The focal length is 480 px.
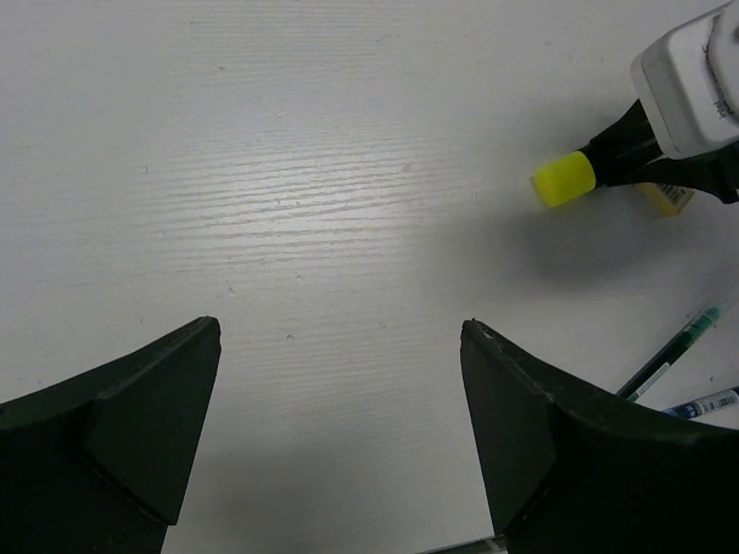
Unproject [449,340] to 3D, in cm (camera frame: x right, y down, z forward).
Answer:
(4.8, 3.8, 29.0)

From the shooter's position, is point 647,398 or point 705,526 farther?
point 647,398

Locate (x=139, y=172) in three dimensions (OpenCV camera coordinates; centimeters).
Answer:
(-12.9, -5.9, 26.2)

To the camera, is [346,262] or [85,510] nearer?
[85,510]

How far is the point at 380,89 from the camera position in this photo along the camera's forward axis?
0.295m

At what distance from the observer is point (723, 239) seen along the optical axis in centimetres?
33.5

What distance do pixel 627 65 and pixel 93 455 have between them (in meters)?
0.382

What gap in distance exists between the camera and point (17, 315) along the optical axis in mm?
245

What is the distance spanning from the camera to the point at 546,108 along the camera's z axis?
31.6cm

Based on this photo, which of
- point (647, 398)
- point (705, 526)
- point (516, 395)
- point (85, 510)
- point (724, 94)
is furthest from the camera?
point (647, 398)

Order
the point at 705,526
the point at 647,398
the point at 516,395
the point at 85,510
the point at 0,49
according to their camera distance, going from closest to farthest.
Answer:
the point at 705,526 → the point at 85,510 → the point at 516,395 → the point at 0,49 → the point at 647,398

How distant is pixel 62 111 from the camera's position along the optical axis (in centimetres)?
25.7

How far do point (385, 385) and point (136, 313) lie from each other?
5.70 inches

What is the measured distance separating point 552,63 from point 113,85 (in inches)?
10.82

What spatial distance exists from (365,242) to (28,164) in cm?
19.1

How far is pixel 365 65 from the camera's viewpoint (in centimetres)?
29.4

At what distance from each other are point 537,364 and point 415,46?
0.257 metres

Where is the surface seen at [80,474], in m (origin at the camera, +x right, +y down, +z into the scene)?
(-0.046, 0.032, 0.075)

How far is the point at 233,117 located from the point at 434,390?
0.199 metres

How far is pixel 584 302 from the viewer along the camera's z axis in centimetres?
31.0

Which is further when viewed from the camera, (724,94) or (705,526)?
(724,94)

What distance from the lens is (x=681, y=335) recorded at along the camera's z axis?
0.318 metres

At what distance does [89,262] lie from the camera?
254mm
